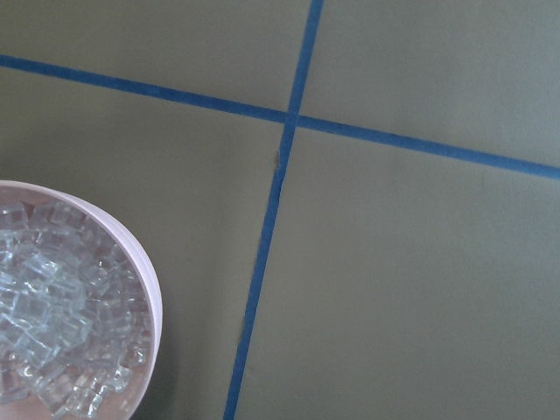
point (348, 263) depth estimate: 35.7 centimeters.
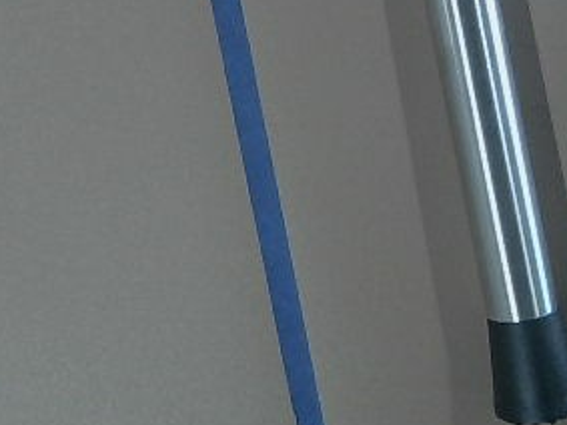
point (481, 421) depth estimate: 33.6 centimeters.
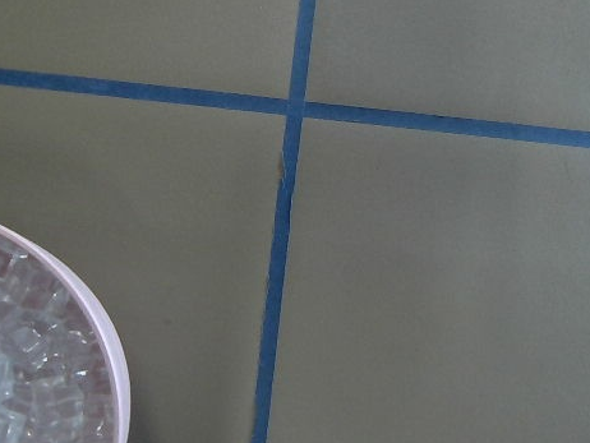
point (92, 239) depth estimate: 36.9 centimeters.
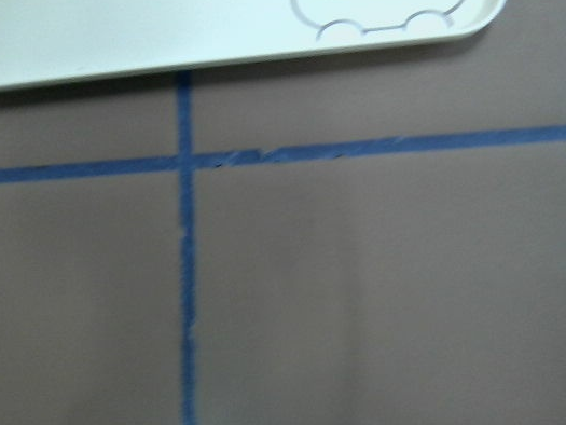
point (59, 14) depth estimate: 33.5 centimeters.
